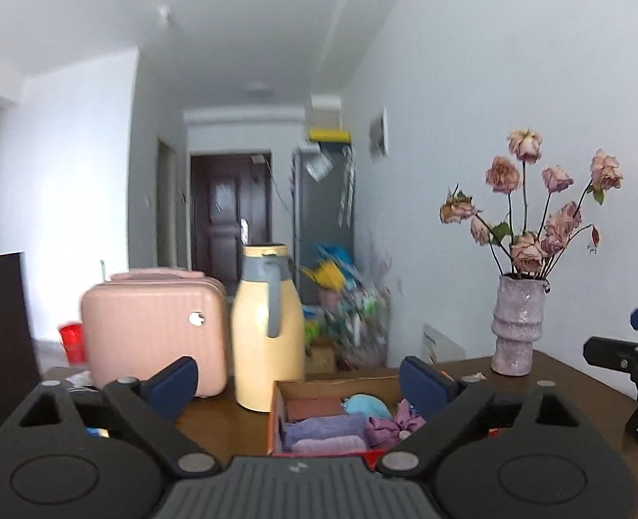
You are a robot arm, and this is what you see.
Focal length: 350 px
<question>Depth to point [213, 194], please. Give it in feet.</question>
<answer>15.6 ft</answer>
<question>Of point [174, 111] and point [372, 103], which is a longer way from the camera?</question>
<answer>point [174, 111]</answer>
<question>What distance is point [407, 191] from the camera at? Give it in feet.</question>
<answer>6.6 ft</answer>
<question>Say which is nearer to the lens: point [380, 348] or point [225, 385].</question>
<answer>point [225, 385]</answer>
